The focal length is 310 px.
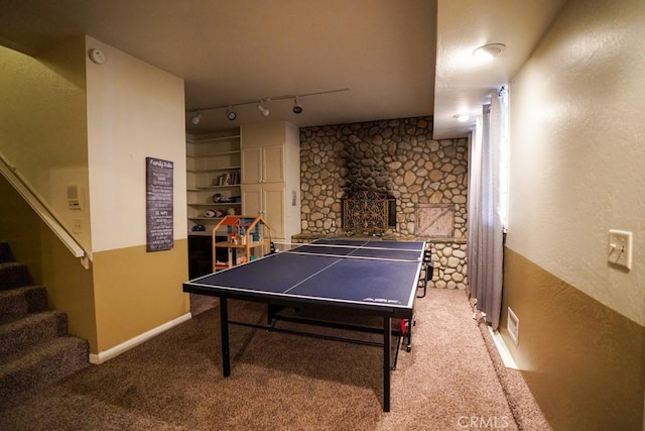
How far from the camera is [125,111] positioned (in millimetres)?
2615

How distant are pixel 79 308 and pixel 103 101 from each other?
65.9 inches

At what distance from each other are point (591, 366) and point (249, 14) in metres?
2.67

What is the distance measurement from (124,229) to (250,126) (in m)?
2.89

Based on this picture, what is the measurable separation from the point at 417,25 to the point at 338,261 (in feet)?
6.27

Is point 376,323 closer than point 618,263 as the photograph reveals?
No

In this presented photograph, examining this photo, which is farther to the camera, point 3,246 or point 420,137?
point 420,137

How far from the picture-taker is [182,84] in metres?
3.16

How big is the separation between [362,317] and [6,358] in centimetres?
289

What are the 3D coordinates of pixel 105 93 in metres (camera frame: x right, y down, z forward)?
(-1.75, -0.98, 2.46)

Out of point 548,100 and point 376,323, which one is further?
point 376,323

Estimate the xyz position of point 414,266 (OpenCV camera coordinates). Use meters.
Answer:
(0.72, 0.40, 2.39)

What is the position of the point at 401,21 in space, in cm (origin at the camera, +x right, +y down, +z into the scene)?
(56, -138, 218)

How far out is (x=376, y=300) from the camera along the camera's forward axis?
5.22ft

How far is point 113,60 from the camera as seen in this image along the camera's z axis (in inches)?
99.0

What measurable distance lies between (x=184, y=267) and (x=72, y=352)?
112cm

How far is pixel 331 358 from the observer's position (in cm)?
243

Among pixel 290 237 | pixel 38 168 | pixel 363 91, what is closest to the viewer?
pixel 38 168

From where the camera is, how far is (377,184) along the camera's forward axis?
15.8 ft

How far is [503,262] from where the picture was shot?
2.60 metres

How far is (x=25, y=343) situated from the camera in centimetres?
229

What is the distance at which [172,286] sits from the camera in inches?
122

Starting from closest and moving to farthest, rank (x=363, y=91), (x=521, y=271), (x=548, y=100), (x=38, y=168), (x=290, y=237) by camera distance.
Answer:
(x=548, y=100) < (x=521, y=271) < (x=38, y=168) < (x=363, y=91) < (x=290, y=237)
